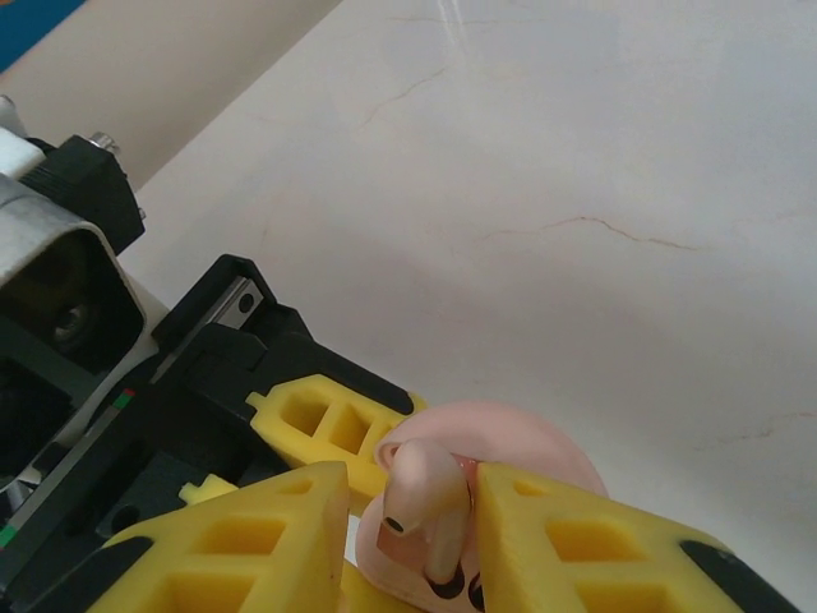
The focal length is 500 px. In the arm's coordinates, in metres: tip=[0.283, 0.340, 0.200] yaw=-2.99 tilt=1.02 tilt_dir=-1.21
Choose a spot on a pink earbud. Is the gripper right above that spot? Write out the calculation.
Pink earbud: pixel (424, 492)
Spot straight below the gripper: (413, 486)
Gap right in the image ≈ 0.004 m
Gap up in the image ≈ -0.002 m
Image right, in the arm's axes = (cos(yaw), sin(yaw)) = (cos(-2.99), sin(-2.99)) = (-0.989, -0.151)
Image up, in the arm's axes = (-sin(yaw), cos(yaw)) = (0.151, -0.989)
Move = gap right × image right + gap up × image up = 0.004 × (-0.989, -0.151) + (-0.002) × (0.151, -0.989) = (-0.004, 0.001) m
Target = tip + move = (0.283, 0.340) + (-0.004, 0.001) = (0.279, 0.341) m
Length of the move = √((-0.004)² + 0.001²) = 0.004 m
Lined up (within 0.02 m)? 0.004 < 0.02, so yes
